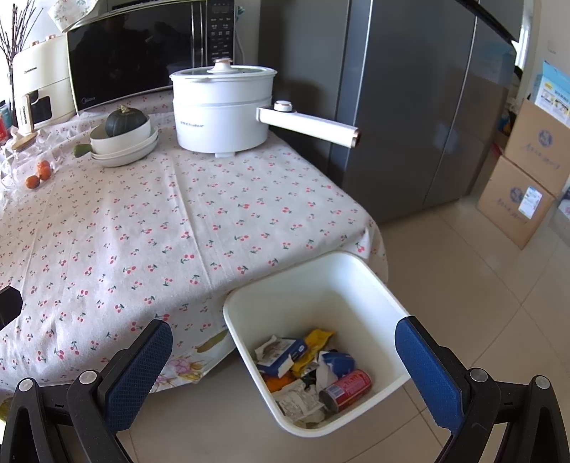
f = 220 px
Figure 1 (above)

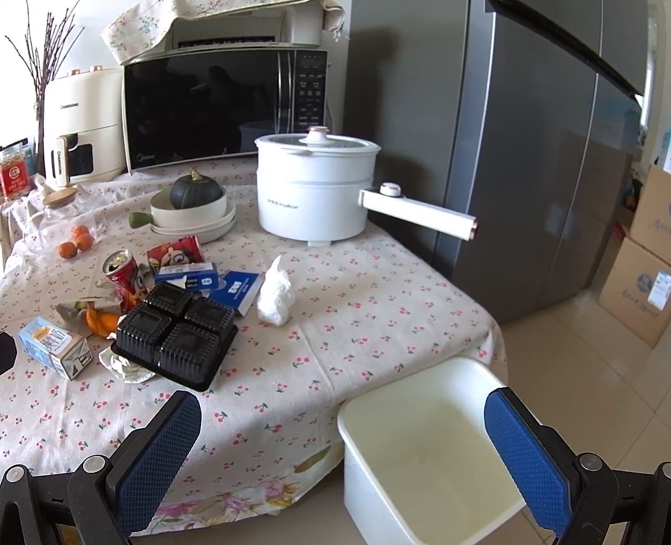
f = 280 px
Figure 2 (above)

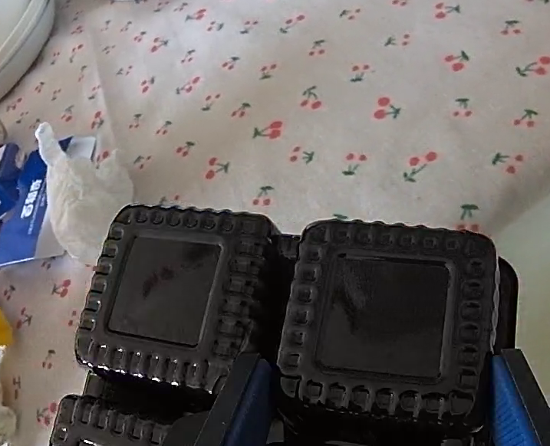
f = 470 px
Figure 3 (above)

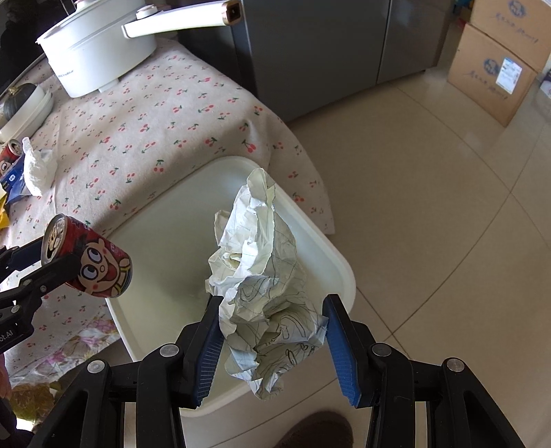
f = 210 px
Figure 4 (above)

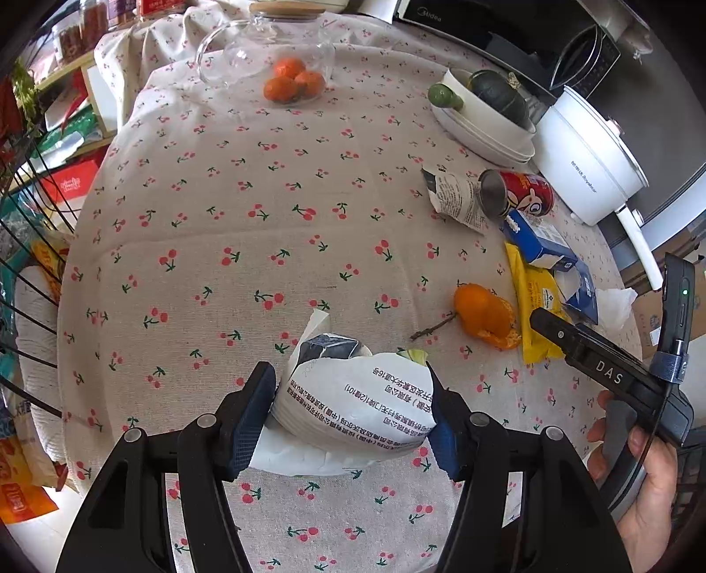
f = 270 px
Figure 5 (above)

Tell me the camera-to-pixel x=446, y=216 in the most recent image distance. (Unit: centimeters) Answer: approximately 23.0 cm
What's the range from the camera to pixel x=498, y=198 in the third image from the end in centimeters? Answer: approximately 22.4 cm
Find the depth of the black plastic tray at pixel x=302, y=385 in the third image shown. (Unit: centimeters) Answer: approximately 11.3 cm
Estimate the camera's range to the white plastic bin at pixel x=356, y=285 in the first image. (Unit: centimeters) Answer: approximately 41.3 cm
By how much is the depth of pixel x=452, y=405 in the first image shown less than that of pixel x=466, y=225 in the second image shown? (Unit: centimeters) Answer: 44.0 cm
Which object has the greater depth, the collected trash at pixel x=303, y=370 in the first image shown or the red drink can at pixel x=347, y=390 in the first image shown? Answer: the collected trash
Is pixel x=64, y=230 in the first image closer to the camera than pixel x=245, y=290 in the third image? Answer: no
